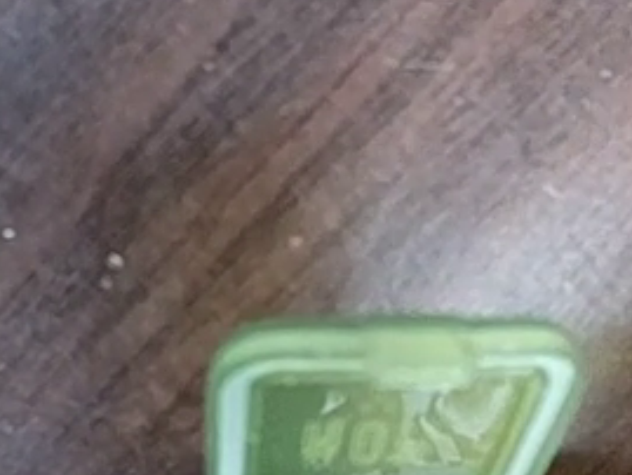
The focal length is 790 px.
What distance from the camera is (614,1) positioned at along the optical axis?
0.099 metres

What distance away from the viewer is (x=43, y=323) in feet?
0.320

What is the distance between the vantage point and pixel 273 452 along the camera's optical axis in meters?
0.063

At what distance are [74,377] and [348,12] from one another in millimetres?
59

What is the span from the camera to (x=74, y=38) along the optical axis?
0.095 metres

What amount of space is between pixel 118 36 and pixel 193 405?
0.048 meters

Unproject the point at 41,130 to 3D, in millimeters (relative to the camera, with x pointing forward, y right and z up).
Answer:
(96, -35, 14)

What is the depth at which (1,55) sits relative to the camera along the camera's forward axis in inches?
3.74

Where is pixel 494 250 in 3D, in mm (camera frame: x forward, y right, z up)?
(100, 23, -2)

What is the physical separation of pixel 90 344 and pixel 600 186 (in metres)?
0.070

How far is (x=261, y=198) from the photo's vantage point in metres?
0.098

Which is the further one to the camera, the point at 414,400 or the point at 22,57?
the point at 22,57

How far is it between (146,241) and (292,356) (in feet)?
0.155

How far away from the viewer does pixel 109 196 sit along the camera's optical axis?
9.7 centimetres

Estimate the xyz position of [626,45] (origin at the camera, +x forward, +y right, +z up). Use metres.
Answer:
(0.099, 0.042, 0.025)

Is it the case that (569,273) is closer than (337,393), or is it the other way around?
(337,393)

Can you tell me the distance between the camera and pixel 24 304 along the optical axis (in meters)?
0.097

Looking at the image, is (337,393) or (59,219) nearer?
(337,393)

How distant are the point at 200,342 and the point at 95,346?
1.4 cm

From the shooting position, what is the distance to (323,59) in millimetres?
97
